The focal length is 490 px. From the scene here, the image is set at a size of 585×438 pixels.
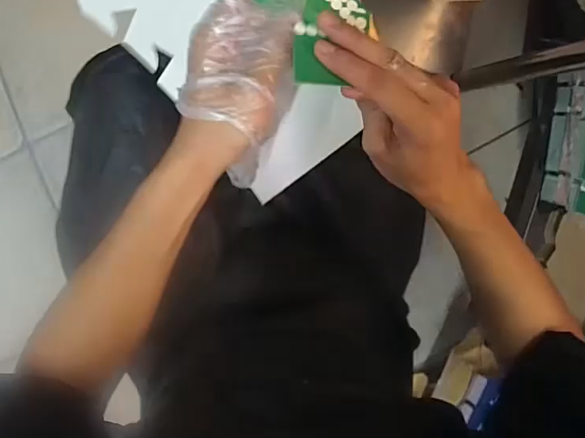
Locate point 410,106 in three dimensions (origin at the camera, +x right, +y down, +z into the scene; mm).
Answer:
(77, -71, 304)

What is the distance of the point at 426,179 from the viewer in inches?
13.53

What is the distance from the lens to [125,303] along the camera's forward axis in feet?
1.15

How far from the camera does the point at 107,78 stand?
1.590 ft

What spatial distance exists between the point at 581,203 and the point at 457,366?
364 mm

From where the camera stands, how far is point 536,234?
0.86m

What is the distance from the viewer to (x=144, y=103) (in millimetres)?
481

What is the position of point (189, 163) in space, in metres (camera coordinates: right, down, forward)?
(-0.071, -0.038, 0.335)

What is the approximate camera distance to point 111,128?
19.20 inches

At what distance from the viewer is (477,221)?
36.7cm

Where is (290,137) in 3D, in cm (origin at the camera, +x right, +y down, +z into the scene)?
(-0.1, -7.0, 42.1)

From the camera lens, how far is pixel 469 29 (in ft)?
3.04

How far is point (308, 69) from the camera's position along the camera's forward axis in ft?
1.02
